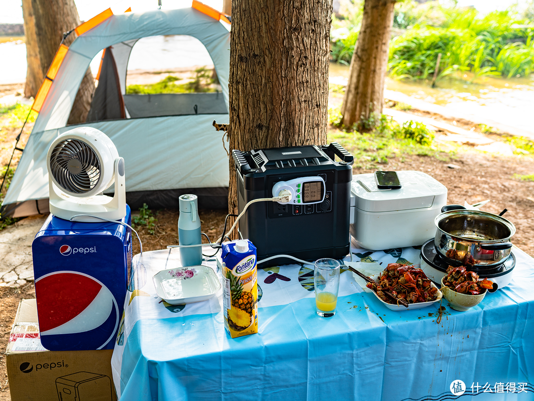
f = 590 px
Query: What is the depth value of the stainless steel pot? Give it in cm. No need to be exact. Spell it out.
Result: One hundred seventy-six centimetres
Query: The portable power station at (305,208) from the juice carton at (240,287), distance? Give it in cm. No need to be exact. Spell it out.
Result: Thirty-nine centimetres
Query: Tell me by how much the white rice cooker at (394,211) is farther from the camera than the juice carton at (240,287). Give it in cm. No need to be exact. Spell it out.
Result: Thirty-seven centimetres
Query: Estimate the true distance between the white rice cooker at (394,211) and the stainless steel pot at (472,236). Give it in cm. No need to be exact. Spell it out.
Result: Twenty-four centimetres
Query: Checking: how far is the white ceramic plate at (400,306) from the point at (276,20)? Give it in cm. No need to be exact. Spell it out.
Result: One hundred centimetres
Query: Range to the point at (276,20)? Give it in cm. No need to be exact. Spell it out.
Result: One hundred ninety-four centimetres
